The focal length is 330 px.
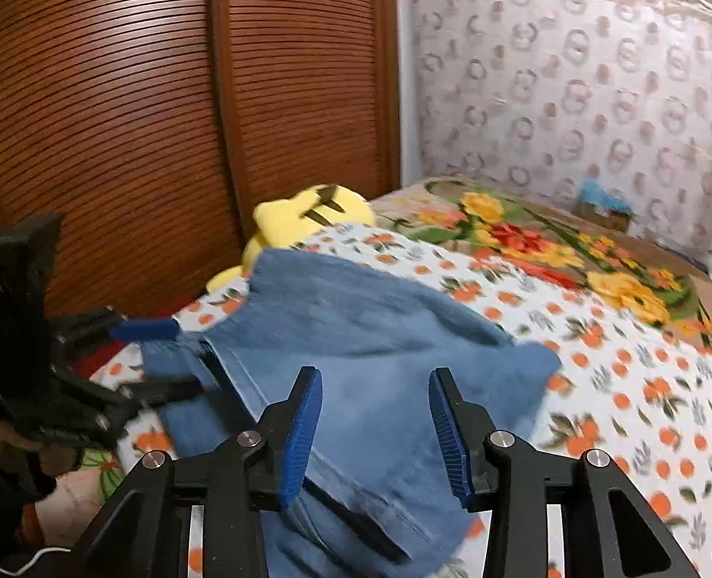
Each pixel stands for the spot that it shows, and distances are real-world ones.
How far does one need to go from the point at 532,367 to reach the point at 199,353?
29.0cm

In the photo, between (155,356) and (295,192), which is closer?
(155,356)

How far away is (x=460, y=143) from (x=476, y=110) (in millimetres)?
247

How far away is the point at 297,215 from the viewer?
80.9 cm

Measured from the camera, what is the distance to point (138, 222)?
2.416 feet

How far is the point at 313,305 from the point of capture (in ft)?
1.108

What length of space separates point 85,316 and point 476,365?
0.316 metres

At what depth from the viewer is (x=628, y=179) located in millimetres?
1315

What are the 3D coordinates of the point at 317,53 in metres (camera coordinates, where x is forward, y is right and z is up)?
(0.915, -0.137, 0.774)

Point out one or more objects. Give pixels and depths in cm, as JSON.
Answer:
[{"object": "wooden doors", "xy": [164, 116], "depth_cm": 68.3}]

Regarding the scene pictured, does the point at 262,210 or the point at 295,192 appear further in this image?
the point at 295,192

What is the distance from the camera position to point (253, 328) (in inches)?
12.86

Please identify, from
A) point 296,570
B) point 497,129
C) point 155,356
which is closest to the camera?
point 296,570

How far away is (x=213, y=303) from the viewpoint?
38.3cm

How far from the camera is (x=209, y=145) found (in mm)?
819

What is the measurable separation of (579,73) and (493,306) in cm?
180.3

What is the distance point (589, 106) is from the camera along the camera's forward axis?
50.85 inches

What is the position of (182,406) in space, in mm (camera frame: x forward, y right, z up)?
(242, -145, -95)
